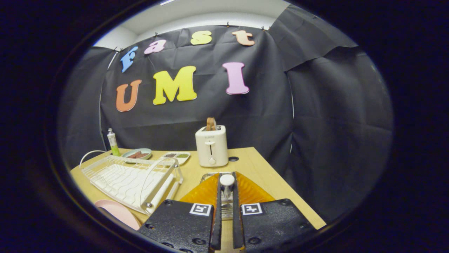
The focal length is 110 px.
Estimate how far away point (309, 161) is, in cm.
57.7
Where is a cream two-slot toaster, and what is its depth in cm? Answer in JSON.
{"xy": [211, 139], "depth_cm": 42.5}
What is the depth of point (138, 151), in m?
0.557
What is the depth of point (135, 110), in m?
0.652
